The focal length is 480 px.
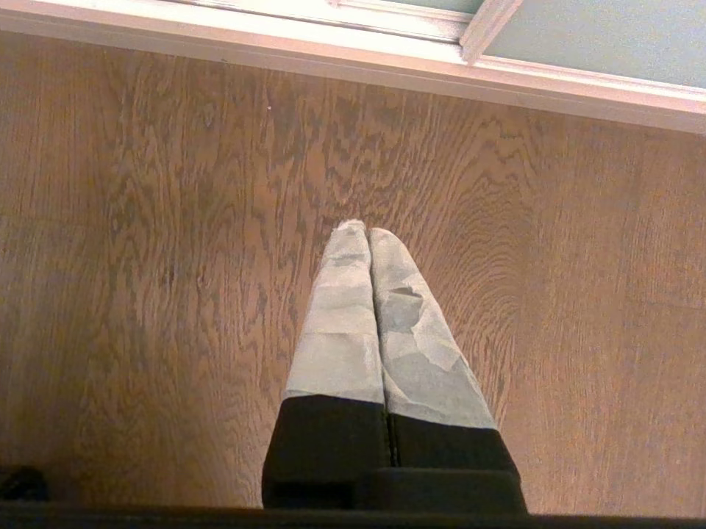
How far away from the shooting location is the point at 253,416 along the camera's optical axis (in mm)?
560

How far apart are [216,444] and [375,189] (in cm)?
36.0

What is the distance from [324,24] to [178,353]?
1.329 feet

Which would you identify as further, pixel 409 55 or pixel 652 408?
pixel 652 408

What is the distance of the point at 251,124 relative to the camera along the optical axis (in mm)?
559

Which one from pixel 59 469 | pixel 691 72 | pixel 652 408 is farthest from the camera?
pixel 652 408

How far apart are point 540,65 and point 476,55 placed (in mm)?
66

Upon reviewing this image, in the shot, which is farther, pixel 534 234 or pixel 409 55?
pixel 534 234

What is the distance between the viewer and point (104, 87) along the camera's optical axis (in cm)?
54.2

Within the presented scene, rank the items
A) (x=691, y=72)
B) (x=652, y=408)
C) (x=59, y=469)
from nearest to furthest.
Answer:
(x=691, y=72) → (x=59, y=469) → (x=652, y=408)

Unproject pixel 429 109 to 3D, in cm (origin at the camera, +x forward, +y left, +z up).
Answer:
(57.9, -9.1, 18.6)

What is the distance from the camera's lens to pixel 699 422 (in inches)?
24.54

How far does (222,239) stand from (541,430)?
17.91 inches

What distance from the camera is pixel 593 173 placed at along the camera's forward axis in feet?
1.974

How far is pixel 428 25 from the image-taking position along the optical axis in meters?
0.503

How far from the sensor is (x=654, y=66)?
0.477 metres

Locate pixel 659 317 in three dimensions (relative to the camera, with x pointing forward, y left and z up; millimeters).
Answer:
(615, -380, -67)

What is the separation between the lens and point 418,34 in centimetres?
50.8

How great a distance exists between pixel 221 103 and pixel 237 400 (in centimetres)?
35.5

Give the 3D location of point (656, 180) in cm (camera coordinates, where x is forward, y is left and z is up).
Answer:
(61.1, -37.3, 10.4)

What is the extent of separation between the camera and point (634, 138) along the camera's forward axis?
1.988ft

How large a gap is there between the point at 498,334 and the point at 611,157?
0.847 ft
